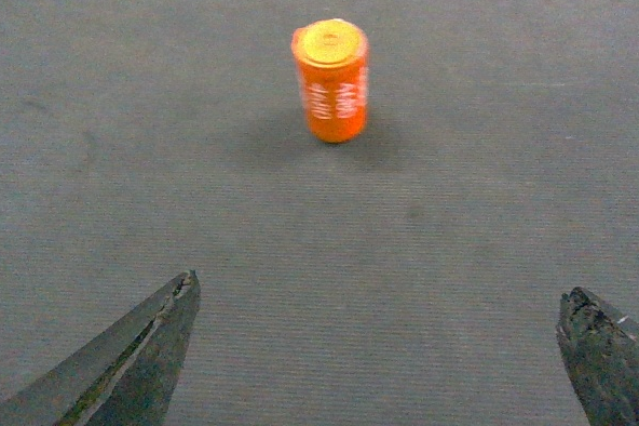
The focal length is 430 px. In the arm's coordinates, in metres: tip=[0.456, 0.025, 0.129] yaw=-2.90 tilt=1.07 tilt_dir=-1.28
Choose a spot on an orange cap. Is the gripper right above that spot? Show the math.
Orange cap: at (330, 80)
Where the gripper would land: (374, 370)
Offset right in the picture ≈ -0.020 m
Offset up in the picture ≈ 0.147 m
Picture right, in the arm's axes = (cos(yaw), sin(yaw)) = (cos(-2.90), sin(-2.90)) = (-0.971, -0.239)
Picture up, in the arm's axes = (-sin(yaw), cos(yaw)) = (0.239, -0.971)
Move = offset right · picture right + offset up · picture up = -0.020 · (-0.971, -0.239) + 0.147 · (0.239, -0.971) = (0.055, -0.138) m
Target = tip + move = (0.456, 0.025) + (0.055, -0.138) = (0.511, -0.113) m
Length of the move = √(0.055² + (-0.138)²) = 0.149 m
Lined up (within 0.02 m)? 0.149 ≥ 0.02, so no
